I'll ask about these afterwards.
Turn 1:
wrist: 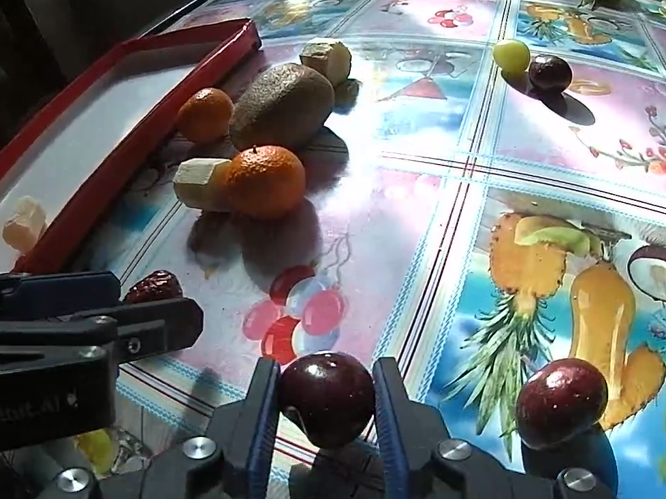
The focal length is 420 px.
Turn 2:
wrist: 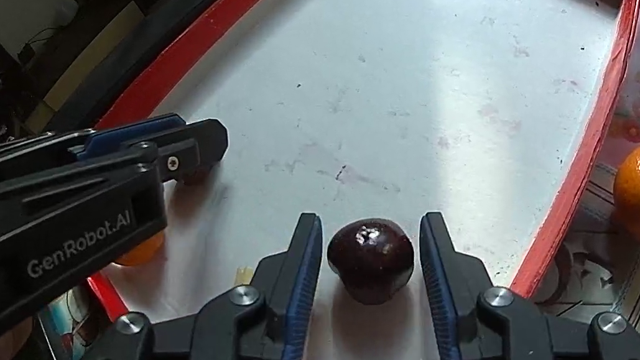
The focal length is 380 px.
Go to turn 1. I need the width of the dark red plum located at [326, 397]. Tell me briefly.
27 mm
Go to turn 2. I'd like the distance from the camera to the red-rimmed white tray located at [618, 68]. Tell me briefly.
Roughly 122 mm.
